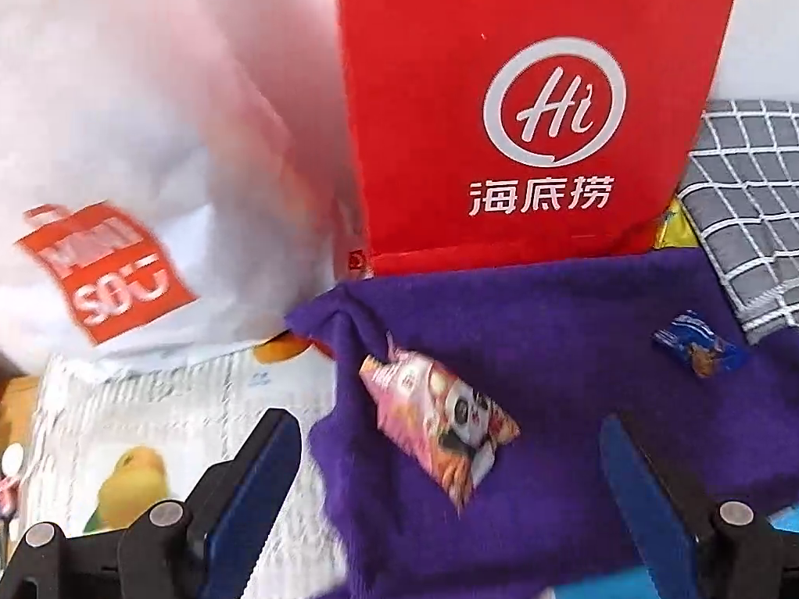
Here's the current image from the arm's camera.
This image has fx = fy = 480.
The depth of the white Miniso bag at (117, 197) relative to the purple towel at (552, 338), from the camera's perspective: closer.
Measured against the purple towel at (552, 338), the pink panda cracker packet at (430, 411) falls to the left in the image.
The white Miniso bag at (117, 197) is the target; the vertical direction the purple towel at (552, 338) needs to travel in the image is up.
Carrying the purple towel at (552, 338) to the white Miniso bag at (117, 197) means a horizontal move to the left in the frame.
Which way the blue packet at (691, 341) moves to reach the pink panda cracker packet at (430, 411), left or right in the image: left.
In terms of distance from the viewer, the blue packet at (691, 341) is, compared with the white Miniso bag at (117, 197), farther.
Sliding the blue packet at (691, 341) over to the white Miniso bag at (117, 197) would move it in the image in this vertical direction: up.
